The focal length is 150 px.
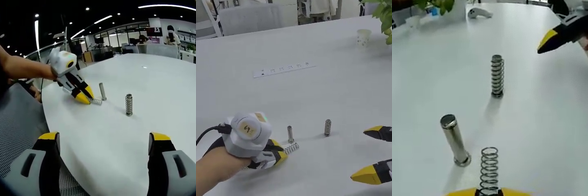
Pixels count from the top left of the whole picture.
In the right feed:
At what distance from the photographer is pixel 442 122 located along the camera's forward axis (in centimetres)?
10.0

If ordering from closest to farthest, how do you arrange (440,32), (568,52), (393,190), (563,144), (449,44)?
(393,190) < (563,144) < (568,52) < (449,44) < (440,32)

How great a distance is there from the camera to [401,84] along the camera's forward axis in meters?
0.26

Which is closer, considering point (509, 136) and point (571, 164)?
point (571, 164)

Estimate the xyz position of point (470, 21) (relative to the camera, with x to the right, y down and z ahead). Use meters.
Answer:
(-0.090, -0.352, 0.638)

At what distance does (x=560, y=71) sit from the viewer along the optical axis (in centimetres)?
26.4

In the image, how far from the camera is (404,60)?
35.3 centimetres

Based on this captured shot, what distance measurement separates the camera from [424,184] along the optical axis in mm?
117

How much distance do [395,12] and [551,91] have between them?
1.37 m

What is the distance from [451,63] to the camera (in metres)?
0.30

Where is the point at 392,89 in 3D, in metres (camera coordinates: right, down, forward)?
(-0.186, -0.023, 0.250)

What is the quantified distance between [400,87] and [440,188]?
20.8 centimetres

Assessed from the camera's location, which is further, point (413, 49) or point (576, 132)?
point (413, 49)

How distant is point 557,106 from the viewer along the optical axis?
0.622ft

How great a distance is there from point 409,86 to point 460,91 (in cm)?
10.7

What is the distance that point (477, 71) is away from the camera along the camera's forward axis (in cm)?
26.7

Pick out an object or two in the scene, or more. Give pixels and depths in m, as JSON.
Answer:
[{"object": "bare upright metal pin", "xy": [453, 142], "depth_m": 0.109}, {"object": "small coiled steel spring", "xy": [489, 173], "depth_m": 0.126}]

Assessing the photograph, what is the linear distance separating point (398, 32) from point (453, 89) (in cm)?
79.1
